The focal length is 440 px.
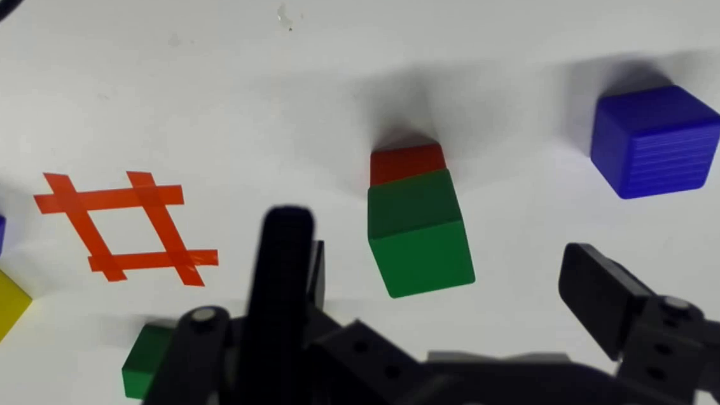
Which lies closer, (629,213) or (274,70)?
(274,70)

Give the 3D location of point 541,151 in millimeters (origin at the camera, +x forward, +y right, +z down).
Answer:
(310, 129, -37)

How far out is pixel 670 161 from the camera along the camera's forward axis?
10.08 inches

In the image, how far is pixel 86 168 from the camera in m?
0.321

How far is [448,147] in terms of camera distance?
309 mm

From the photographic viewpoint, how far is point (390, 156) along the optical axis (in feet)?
0.998

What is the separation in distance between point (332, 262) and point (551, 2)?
24.9 cm

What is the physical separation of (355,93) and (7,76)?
22.6cm

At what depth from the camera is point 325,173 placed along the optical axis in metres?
0.323

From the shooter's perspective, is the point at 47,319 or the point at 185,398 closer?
the point at 185,398

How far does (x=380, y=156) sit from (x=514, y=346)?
0.269 meters

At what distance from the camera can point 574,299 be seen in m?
0.155

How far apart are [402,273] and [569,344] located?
29.8cm

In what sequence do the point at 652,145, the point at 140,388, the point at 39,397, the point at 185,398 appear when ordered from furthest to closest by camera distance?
the point at 39,397 → the point at 140,388 → the point at 652,145 → the point at 185,398

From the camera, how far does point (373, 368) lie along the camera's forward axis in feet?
0.276

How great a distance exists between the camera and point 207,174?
32.4cm

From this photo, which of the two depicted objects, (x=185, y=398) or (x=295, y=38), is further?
(x=295, y=38)

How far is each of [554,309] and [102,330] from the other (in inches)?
17.56

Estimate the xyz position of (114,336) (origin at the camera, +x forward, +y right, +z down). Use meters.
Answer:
(0.443, -0.251, 0.137)

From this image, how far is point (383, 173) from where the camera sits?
28.8cm

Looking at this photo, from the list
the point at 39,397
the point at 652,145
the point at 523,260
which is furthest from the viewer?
the point at 39,397

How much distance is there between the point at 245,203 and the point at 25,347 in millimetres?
325

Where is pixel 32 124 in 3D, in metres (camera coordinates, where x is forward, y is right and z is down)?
(0.300, -0.228, -0.054)
